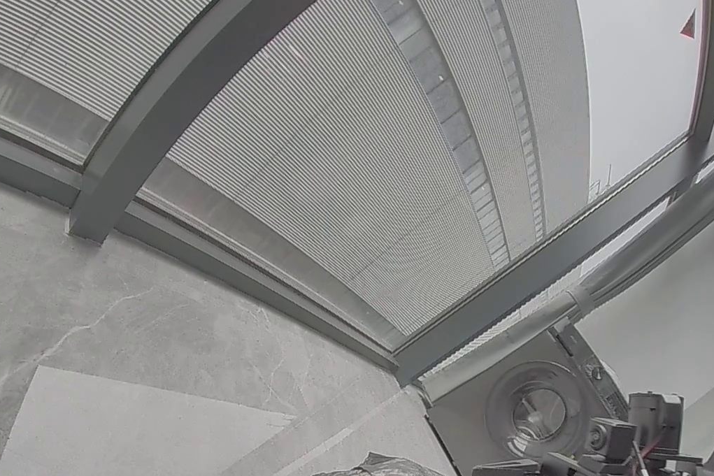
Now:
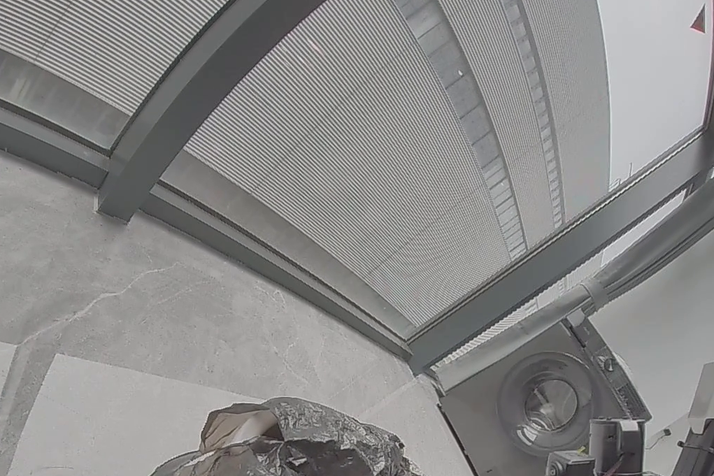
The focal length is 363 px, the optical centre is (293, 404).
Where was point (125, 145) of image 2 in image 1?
[101, 157]
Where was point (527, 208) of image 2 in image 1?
[508, 212]
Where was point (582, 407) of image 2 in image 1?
[570, 417]
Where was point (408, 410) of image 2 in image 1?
[395, 423]
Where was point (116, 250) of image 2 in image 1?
[88, 276]
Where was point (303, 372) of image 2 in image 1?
[288, 396]
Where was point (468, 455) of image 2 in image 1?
[457, 466]
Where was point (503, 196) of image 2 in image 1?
[484, 200]
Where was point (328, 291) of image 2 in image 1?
[313, 305]
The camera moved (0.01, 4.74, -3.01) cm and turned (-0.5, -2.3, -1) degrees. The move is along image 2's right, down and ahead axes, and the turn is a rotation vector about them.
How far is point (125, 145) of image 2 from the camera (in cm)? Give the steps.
Match in image 1: (101, 157)
Lens distortion: too large to triangulate
Estimated depth ≈ 55.1 cm
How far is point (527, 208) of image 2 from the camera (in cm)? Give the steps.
Match in image 1: (508, 212)
Lens distortion: too large to triangulate
Estimated depth ≈ 109.3 cm
